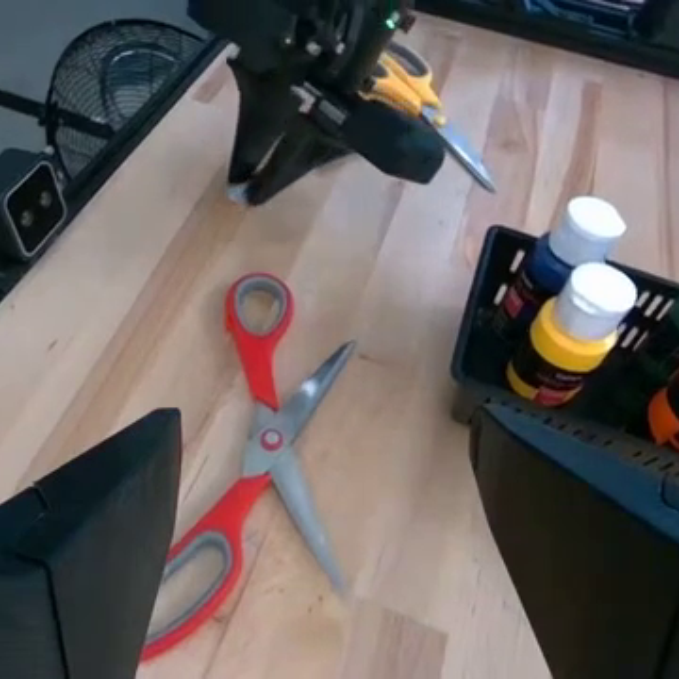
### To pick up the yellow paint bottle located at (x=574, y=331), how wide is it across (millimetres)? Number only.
32

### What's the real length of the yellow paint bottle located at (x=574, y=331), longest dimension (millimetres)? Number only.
70

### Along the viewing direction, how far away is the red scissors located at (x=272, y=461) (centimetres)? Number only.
29.4

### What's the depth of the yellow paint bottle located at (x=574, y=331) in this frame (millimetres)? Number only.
254

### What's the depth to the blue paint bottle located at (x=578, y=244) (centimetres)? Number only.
27.6

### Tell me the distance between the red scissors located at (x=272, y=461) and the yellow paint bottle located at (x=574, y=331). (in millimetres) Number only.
146

